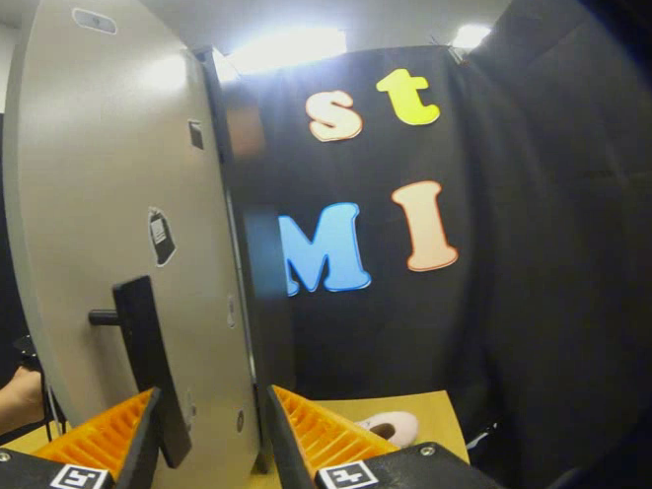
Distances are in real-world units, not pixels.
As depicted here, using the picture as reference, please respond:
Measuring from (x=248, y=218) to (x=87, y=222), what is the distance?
0.331 meters

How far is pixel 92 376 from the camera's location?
0.413 ft

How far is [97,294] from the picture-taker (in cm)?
14.6

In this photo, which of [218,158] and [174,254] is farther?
[218,158]

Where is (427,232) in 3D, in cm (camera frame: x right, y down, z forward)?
(34.6, -4.5, 102.6)

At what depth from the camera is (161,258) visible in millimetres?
237

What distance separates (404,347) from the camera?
0.980m

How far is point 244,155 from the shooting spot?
1.642 ft

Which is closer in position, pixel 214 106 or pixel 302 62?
pixel 214 106

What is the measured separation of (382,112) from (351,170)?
31.3cm

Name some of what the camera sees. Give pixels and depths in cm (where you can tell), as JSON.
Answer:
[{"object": "dark bar handle", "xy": [144, 360]}, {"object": "pinkish coaster", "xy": [394, 427], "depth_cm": 56.6}, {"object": "pale cabinet door", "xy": [103, 212], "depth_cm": 16.1}]

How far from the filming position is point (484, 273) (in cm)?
98.9

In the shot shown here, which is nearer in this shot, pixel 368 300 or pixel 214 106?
pixel 214 106

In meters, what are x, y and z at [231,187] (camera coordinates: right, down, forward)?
(-0.137, -0.096, 0.447)

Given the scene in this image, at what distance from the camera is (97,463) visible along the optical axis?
0.059 m

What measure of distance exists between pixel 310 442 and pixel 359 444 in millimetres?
19

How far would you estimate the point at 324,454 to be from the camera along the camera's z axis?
0.089 m

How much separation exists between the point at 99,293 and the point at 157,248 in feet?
0.293
